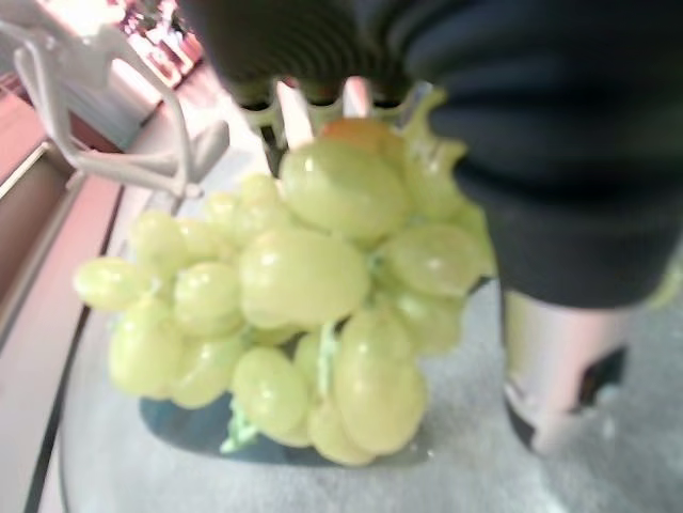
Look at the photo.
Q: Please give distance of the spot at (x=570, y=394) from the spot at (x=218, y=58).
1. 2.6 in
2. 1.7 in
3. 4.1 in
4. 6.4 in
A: 3
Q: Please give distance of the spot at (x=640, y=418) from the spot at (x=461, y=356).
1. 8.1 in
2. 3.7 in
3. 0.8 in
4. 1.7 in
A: 4
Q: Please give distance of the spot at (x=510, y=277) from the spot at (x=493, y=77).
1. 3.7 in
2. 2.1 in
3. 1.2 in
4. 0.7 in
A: 3
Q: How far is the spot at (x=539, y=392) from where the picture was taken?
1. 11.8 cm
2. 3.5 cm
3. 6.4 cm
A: 3
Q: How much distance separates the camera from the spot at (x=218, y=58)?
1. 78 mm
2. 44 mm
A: 1
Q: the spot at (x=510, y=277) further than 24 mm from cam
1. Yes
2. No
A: 1
